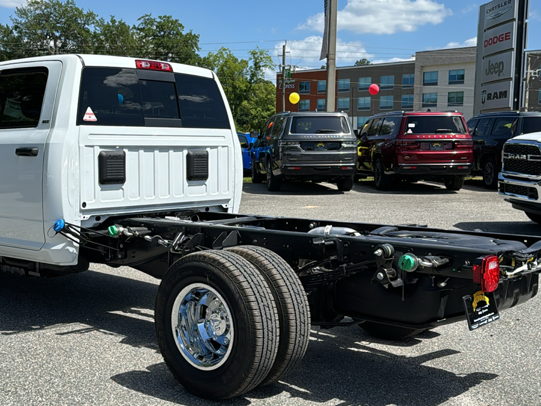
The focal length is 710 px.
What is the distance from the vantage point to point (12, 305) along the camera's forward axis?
6.04 m

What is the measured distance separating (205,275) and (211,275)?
0.05m

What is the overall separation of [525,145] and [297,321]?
26.7 ft

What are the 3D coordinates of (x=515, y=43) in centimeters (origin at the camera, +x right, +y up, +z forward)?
(798, 523, 2366)

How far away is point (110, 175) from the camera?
207 inches

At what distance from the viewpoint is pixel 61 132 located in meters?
5.03

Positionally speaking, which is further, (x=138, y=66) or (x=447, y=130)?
(x=447, y=130)

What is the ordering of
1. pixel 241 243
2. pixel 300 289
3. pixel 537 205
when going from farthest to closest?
pixel 537 205 → pixel 241 243 → pixel 300 289

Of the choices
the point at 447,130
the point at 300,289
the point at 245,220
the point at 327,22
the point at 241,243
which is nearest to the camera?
the point at 300,289

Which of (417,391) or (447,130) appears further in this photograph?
(447,130)

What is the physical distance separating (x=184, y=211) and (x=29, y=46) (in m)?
77.6

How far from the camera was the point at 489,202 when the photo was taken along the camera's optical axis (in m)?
15.5

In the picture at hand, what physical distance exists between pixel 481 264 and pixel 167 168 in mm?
2920

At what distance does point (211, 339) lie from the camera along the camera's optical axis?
4.05m

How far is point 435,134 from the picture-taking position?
17152 mm

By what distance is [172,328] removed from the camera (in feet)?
13.5

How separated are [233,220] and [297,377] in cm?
153

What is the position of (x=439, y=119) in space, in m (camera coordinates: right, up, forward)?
(4.06, 2.01, 17.39)

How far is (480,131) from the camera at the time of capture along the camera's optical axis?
19.2m

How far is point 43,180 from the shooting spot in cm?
502

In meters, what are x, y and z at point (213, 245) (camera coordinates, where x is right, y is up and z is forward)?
(-0.38, -0.28, 4.65)

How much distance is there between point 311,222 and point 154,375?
1723 millimetres

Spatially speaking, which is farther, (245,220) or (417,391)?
(245,220)
